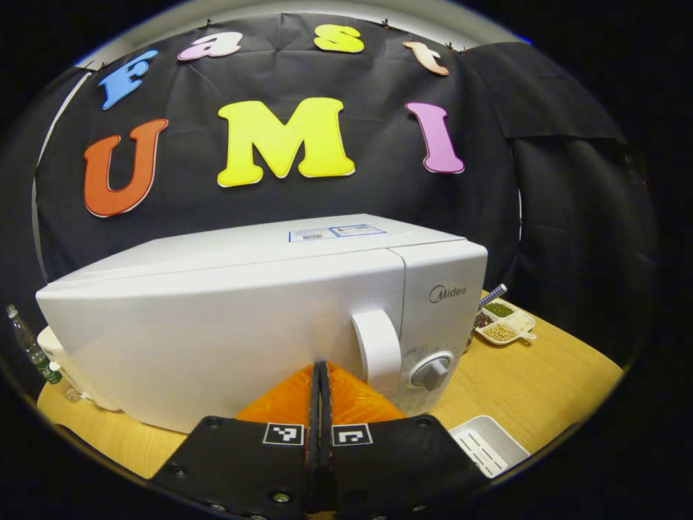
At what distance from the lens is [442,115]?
22.70 inches

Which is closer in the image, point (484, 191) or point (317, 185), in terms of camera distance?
point (317, 185)

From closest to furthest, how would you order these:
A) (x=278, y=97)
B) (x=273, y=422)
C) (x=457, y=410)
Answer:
(x=273, y=422)
(x=457, y=410)
(x=278, y=97)

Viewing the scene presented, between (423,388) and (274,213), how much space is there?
0.496m

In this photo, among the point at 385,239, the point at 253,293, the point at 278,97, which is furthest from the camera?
the point at 278,97

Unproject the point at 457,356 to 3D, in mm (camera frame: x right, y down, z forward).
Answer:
(100, 95, 170)

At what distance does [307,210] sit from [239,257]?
427 millimetres

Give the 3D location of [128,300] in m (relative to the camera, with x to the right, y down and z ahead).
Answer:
(-0.129, 0.028, 0.090)

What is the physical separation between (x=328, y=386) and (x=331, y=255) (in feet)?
0.276

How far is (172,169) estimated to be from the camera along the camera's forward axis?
40.1 centimetres

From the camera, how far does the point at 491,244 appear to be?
69.3 centimetres

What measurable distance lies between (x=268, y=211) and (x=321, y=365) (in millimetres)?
469

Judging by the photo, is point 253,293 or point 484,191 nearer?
point 253,293

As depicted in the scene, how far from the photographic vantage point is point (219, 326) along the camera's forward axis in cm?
10.9

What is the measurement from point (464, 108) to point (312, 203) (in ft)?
2.255

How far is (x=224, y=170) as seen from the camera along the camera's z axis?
457 mm

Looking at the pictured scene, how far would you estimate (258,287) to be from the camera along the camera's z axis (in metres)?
0.109

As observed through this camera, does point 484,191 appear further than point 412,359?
Yes

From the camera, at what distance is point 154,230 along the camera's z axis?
0.411 metres

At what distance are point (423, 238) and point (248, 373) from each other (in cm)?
16.5

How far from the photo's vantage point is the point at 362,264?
12.4cm

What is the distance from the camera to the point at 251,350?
11.8 cm

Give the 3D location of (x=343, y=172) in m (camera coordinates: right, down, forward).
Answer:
(-0.002, -0.255, 0.552)
